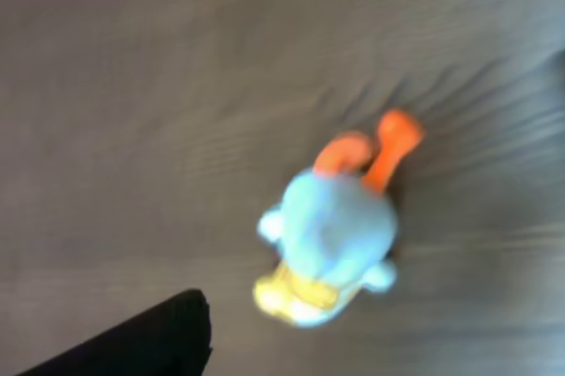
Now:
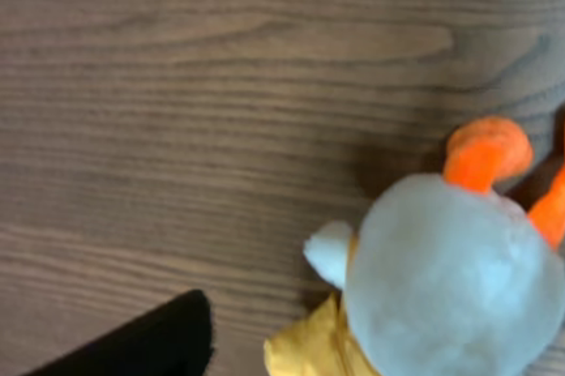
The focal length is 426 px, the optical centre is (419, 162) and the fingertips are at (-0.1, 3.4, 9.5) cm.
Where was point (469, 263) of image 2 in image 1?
[322, 210]
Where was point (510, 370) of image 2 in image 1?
[359, 249]
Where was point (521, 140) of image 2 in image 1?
[361, 140]
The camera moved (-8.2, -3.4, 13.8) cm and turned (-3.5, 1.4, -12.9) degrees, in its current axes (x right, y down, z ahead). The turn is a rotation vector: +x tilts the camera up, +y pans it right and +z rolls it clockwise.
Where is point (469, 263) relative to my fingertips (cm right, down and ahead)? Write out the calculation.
Match in image 1: (322, 210)
Lens distortion: small
Corrected for the turn = (322, 210) rotated by (3.5, -1.4, 12.9) degrees = (306, 160)
Parallax in x = 306 - 469 = -163 px
Pixels from centre = 306 - 419 = -113 px
Depth = (focal length · move right - pixels from centre · move ahead) / parallax = (426 · (-8.2) - (-113) · 13.8) / (-163) = (-3493.2 - (-1559.4)) / (-163) = -1933.8 / (-163) = 11.9 cm
Right of the camera = (x - centre x) · depth / focal length = (469 - 419) · 11.9 / 426 = 1.4 cm
Down from the camera = (y - centre y) · depth / focal length = (263 - 162) · 11.9 / 426 = 2.8 cm
Offset = (right, down, depth) - fingertips = (1.4, 2.8, 11.9) - (-0.1, 3.4, 9.5) = (1.5, -0.6, 2.4) cm
Between the fingers? no
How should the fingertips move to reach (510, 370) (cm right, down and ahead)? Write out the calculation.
Match in image 1: (359, 249)
Lens distortion: small
Corrected for the turn = (359, 249) rotated by (3.5, -1.4, 12.9) degrees = (334, 206)
Parallax in x = 334 - 510 = -176 px
Pixels from centre = 334 - 419 = -85 px
Depth = (focal length · move right - pixels from centre · move ahead) / parallax = (426 · (-8.2) - (-85) · 13.8) / (-176) = (-3493.2 - (-1173)) / (-176) = -2320.2 / (-176) = 13.2 cm
Right of the camera = (x - centre x) · depth / focal length = (510 - 419) · 13.2 / 426 = 2.8 cm
Down from the camera = (y - centre y) · depth / focal length = (370 - 162) · 13.2 / 426 = 6.4 cm
Offset = (right, down, depth) - fingertips = (2.8, 6.4, 13.2) - (-0.1, 3.4, 9.5) = (2.9, 3.0, 3.7) cm
Between the fingers? no
